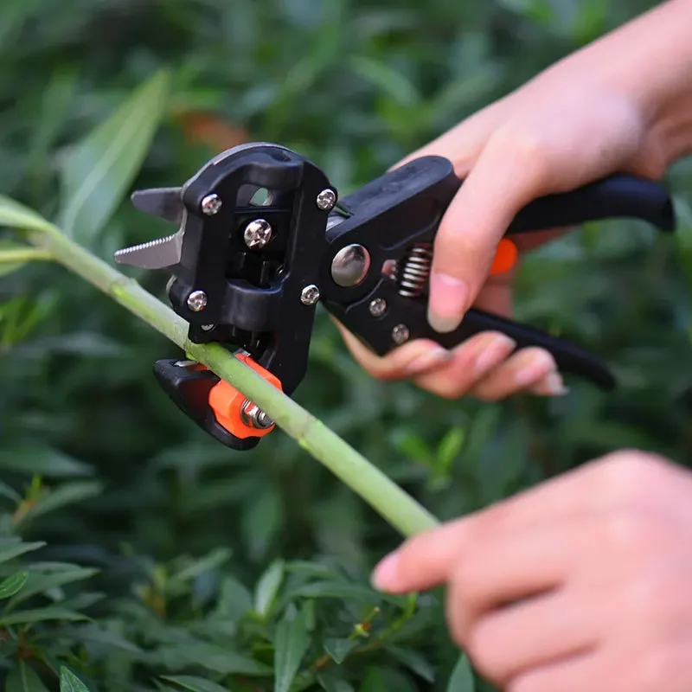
Sanity check: how long is the garden pruning shears really in cm? A rough figure will do. Reply in plain English.
Answer:
Lengthwise, the garden pruning shears comes in at around 19 centimeters.
Measure how far the garden pruning shears @ (336, 264) and the coil spring @ (414, 270) are from each other. Use cm. A rough figure will do. Reply in plain English.
Answer:
The distance separating the garden pruning shears @ (336, 264) and the coil spring @ (414, 270) is roughly 5 centimeters.
How wide is the garden pruning shears from the gripper's point of view in cm? A rough figure will do. Reply in plain English.
Answer:
From the image, the width of the garden pruning shears is estimated at 9 centimeters.
The plant branch @ (242, 379) and the coil spring @ (414, 270): which of them is farther from the lens? Reply in plain English.
Answer:
Measured from the camera, the farther of the plant branch @ (242, 379) and the coil spring @ (414, 270) is the coil spring.
